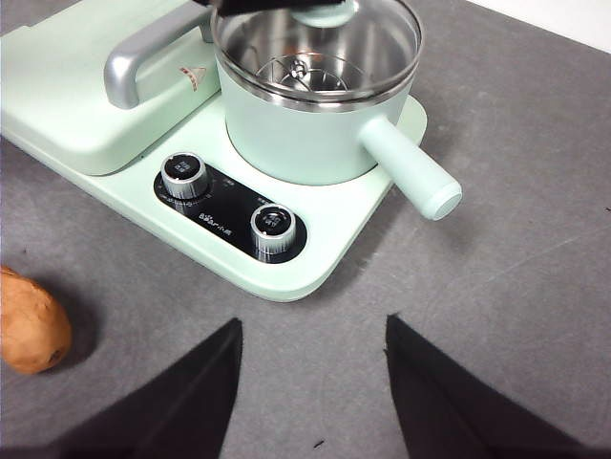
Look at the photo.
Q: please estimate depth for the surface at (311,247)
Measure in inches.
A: 12.9
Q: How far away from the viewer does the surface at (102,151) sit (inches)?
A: 13.0
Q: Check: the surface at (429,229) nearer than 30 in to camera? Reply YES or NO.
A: YES
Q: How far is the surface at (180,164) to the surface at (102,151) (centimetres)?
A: 5.9
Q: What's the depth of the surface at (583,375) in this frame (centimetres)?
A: 34.4
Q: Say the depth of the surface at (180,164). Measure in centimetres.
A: 33.4
